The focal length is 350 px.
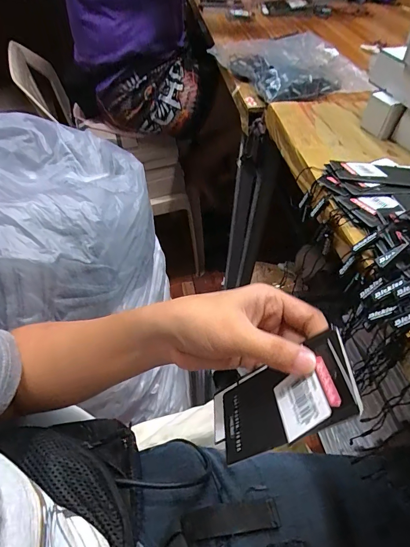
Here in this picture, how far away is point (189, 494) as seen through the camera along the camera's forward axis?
12.95 inches

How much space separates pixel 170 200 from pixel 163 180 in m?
0.070

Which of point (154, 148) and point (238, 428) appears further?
point (154, 148)

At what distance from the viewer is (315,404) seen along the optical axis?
0.630ft

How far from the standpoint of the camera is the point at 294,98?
521 mm

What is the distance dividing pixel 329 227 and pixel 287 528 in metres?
0.286

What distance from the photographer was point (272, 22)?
89.8cm

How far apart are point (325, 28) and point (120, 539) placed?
45.04 inches

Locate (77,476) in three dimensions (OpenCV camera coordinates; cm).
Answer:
(-10.4, 16.5, 28.7)

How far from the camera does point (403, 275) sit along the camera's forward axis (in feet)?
0.931

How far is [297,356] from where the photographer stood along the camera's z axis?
0.202 metres

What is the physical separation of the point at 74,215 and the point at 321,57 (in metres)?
0.551

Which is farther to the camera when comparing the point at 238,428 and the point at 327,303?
the point at 327,303

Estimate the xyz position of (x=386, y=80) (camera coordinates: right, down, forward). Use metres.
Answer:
(0.227, -0.240, 0.440)

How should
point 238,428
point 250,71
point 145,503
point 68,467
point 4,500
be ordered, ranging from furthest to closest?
point 250,71
point 145,503
point 68,467
point 238,428
point 4,500

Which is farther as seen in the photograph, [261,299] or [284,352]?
[261,299]

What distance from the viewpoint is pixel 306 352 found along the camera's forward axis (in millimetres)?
202

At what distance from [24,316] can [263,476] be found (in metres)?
0.296

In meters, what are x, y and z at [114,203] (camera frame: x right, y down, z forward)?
(-0.111, -0.086, 0.434)

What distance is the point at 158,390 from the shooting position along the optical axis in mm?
684

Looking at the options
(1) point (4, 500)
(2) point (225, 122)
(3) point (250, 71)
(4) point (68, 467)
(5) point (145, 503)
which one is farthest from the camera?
(2) point (225, 122)

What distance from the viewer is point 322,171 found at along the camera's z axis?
400 millimetres

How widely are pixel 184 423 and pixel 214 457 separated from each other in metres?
0.092
